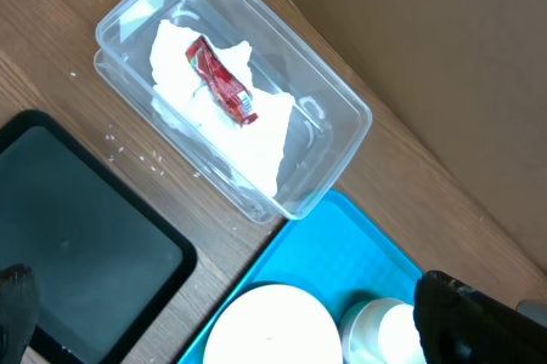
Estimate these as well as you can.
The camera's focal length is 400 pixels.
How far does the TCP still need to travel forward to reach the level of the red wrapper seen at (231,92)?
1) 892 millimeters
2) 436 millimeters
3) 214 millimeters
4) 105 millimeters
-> 2
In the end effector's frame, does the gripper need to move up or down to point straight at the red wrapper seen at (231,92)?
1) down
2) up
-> 1
